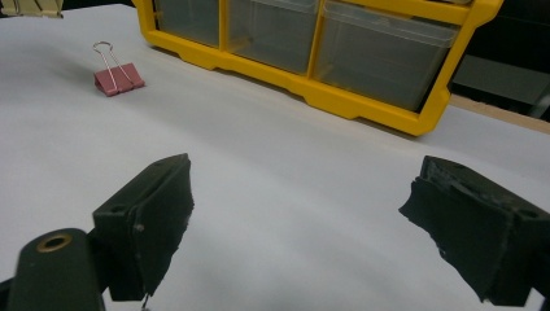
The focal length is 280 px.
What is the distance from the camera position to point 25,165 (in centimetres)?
20.4

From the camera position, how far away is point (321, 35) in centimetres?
28.1

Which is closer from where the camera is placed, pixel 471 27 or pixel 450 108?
pixel 471 27

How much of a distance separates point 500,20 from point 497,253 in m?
1.558

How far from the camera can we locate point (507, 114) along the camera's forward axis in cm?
36.9

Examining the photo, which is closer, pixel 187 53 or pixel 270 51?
pixel 270 51

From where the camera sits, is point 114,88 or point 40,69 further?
point 40,69

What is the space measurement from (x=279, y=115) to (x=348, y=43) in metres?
0.097

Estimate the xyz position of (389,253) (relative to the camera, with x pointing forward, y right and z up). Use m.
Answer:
(0.176, 0.072, -0.062)

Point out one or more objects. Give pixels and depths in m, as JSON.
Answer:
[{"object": "pink clip", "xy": [118, 77], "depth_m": 0.296}]

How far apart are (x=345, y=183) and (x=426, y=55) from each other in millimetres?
133

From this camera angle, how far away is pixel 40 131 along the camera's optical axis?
0.774 ft

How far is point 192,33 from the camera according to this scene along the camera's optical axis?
36.7 cm

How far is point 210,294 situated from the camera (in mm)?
146

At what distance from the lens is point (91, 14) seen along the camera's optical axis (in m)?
0.501

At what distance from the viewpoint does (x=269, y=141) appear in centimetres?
25.6

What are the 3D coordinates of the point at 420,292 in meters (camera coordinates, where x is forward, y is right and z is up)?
(0.158, 0.082, -0.077)

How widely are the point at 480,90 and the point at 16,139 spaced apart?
165.1cm
